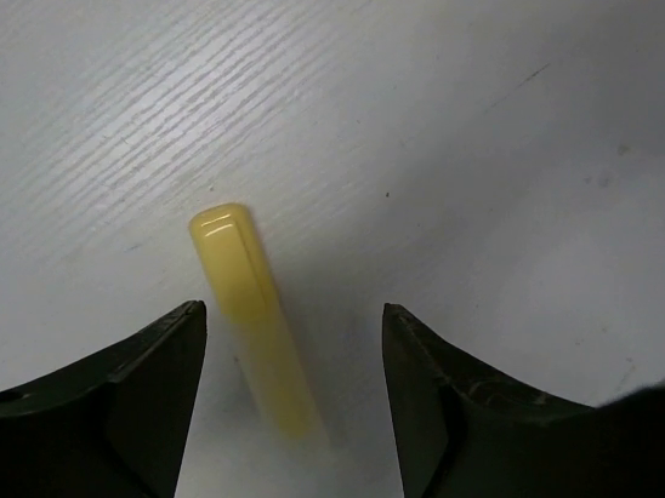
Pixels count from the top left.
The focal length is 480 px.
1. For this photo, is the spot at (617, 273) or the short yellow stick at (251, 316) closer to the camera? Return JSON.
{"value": "short yellow stick at (251, 316)"}
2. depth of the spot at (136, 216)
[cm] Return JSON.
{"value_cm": 18.6}
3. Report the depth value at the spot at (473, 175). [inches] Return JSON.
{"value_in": 8.0}
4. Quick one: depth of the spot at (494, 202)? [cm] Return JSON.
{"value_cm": 20.6}
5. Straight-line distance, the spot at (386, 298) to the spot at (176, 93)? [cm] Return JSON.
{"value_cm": 11.9}
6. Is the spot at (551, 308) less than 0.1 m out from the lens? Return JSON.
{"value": false}
